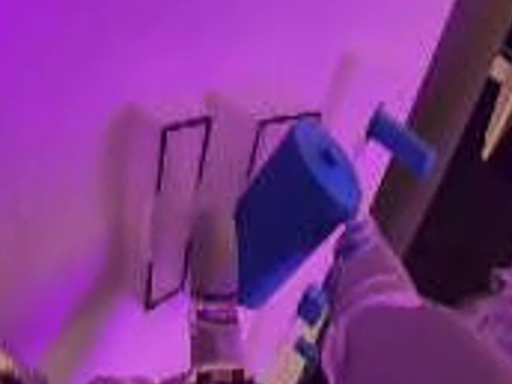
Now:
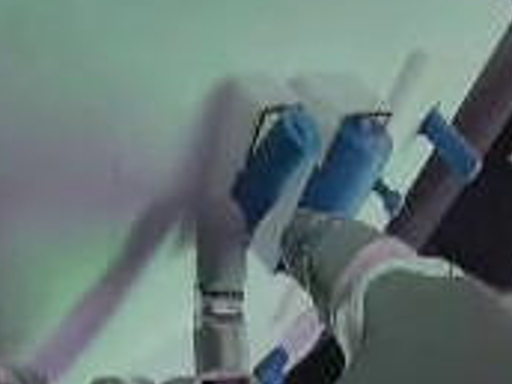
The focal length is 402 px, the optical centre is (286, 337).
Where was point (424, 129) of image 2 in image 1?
[372, 134]
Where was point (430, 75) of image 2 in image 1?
[363, 75]
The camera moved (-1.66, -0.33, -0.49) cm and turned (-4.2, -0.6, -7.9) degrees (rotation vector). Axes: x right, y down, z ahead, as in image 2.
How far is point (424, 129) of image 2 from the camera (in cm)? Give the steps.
In image 1: (372, 134)
Lens distortion: too large to triangulate
Estimated depth ≈ 23.2 cm
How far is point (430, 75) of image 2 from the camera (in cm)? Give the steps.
In image 1: (363, 75)
Lens distortion: too large to triangulate
Estimated depth ≈ 20.0 cm
